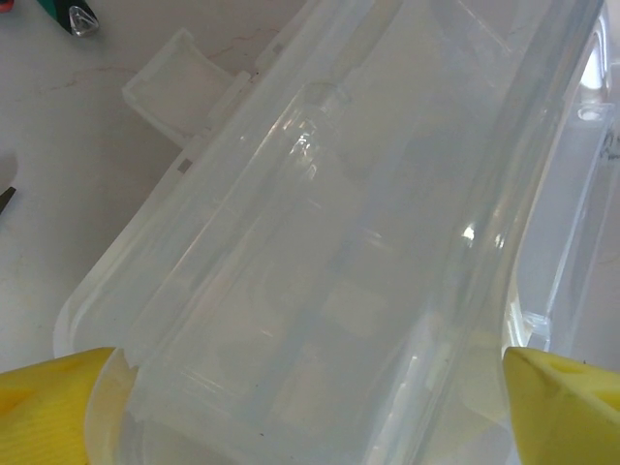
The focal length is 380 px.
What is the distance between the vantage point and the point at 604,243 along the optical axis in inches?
14.01

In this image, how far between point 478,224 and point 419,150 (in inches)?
3.03

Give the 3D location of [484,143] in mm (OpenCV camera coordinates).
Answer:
(155, -78, 332)

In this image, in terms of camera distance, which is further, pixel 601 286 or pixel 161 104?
pixel 601 286

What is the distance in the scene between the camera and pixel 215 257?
241mm

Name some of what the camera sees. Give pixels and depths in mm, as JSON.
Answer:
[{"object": "case", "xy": [330, 253], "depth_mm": 265}]

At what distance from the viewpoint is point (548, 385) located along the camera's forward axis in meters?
0.076

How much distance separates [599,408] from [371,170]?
0.238m

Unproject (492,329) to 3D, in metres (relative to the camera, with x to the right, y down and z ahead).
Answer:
(0.142, 0.075, 0.292)

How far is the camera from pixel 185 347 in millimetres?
224

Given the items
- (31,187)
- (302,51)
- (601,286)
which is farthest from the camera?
(601,286)

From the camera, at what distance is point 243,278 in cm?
24.3

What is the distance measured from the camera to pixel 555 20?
0.398 metres

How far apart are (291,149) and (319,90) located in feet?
0.184

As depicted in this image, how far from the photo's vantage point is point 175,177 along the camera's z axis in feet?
0.803

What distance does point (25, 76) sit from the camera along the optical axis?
0.756ft

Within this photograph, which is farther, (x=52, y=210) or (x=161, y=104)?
(x=161, y=104)

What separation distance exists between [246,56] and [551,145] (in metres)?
0.290
